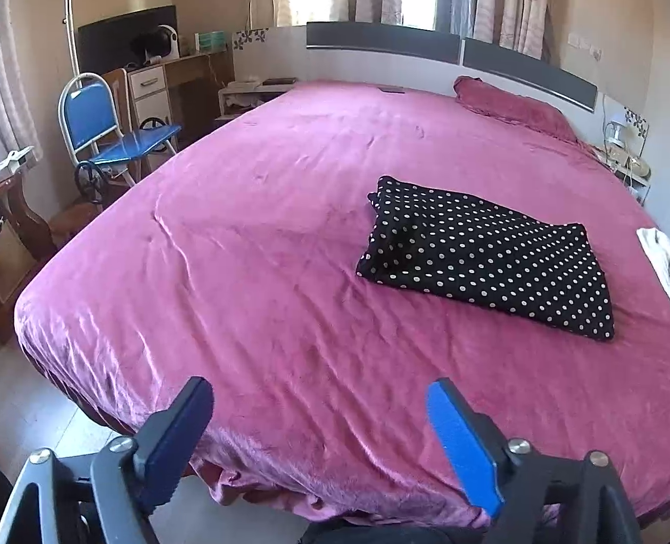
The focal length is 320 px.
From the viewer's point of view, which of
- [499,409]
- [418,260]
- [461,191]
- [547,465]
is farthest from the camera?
[461,191]

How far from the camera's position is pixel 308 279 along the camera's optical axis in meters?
0.374

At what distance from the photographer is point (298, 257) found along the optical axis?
40.3cm

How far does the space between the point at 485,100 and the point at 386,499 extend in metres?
1.708

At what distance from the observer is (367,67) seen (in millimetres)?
1675

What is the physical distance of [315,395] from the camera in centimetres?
27.1

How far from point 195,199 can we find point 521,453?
568 millimetres

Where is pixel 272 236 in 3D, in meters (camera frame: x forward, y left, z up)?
(0.433, 0.086, 0.050)

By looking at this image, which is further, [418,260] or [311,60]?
[311,60]

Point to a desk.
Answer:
(183, 83)

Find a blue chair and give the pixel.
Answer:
(105, 128)

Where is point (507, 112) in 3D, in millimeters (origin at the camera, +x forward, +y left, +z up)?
(1211, -832, 770)

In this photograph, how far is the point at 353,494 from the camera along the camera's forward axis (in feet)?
0.720

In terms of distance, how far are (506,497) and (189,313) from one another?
1.142 ft

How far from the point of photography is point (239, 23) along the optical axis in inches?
66.08

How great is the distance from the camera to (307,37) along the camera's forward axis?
166.3cm

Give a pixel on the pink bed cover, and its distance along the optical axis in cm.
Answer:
(274,262), 39.6 cm

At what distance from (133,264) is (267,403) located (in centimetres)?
29.4

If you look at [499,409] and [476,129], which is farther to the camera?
[476,129]

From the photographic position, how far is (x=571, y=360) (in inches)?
11.32
